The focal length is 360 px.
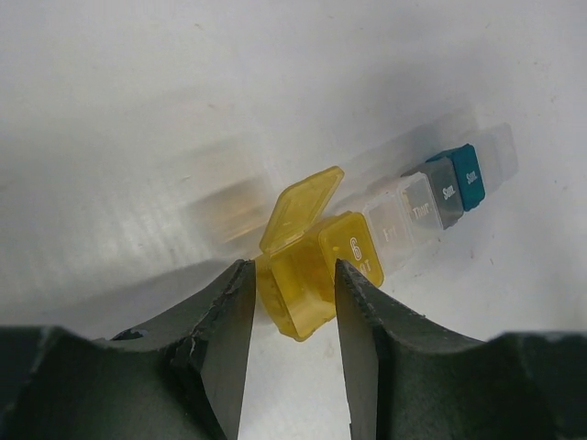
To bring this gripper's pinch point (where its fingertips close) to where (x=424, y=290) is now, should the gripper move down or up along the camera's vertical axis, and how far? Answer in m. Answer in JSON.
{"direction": "down", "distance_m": 0.026}

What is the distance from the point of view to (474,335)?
26.6 centimetres

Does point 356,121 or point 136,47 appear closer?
point 136,47

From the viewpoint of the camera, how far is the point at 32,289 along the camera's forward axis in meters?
0.12

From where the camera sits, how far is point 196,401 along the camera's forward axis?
0.07 metres

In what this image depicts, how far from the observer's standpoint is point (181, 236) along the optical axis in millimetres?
148

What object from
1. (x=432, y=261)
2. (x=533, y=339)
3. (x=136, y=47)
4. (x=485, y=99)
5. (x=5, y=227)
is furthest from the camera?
(x=485, y=99)

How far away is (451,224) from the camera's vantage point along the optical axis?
0.22 metres

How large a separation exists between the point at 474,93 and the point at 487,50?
0.05 meters

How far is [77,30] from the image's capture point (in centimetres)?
13.0

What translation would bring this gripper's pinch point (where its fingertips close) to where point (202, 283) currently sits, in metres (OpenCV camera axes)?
(-0.039, 0.007, 0.003)

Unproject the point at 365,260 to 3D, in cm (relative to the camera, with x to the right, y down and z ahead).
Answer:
(3.4, 1.8, 17.1)

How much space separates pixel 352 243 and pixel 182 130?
0.295 feet

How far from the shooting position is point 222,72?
0.16 meters

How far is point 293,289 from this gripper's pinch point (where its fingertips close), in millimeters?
11

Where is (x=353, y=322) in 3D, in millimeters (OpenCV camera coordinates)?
(16, 27, 99)

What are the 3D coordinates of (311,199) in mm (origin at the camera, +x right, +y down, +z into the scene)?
(7, -9, 137)

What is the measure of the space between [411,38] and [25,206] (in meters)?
0.24

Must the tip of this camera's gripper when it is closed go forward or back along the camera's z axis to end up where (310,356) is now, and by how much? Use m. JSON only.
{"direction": "forward", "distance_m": 0.032}

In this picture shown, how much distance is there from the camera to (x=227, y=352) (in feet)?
0.30

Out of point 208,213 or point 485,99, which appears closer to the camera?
point 208,213

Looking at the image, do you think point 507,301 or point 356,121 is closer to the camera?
point 356,121

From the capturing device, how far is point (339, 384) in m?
0.19

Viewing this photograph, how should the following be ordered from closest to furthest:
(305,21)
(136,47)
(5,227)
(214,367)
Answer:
1. (214,367)
2. (5,227)
3. (136,47)
4. (305,21)

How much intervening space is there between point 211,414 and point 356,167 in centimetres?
15.7

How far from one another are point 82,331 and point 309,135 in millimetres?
133

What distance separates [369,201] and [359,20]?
0.11 meters
